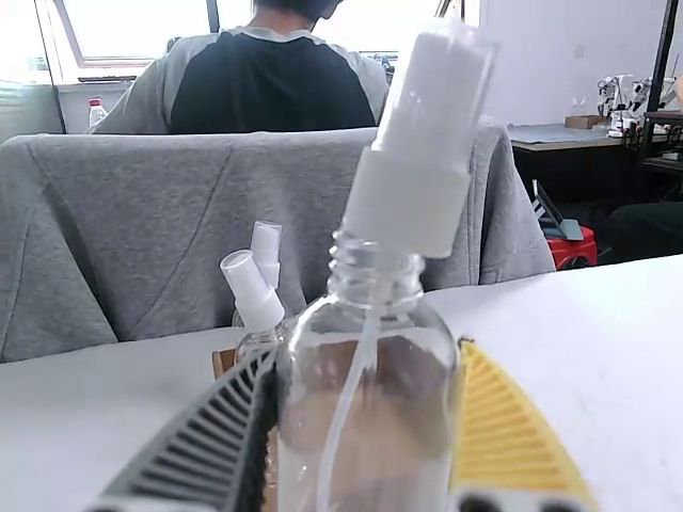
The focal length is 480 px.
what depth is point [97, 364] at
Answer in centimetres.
38.6 centimetres
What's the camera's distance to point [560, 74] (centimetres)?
257.5 centimetres
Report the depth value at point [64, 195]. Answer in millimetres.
386 millimetres
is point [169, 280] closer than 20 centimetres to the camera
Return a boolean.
false
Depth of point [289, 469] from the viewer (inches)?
4.1 inches
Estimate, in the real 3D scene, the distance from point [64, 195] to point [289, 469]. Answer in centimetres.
36.0 centimetres
